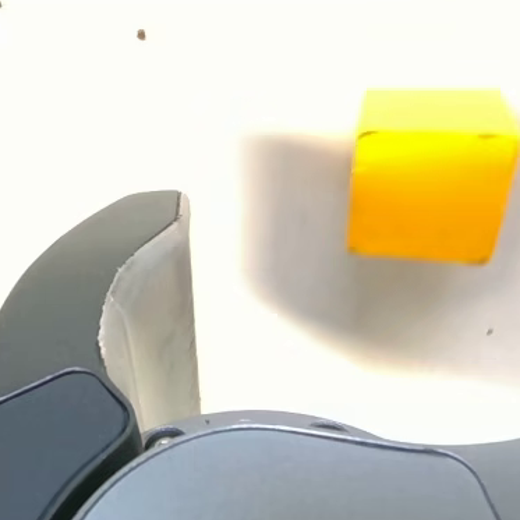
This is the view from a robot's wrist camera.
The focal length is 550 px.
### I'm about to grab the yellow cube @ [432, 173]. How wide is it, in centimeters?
Roughly 4.2 cm.

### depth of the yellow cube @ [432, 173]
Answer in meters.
Roughly 0.147 m.

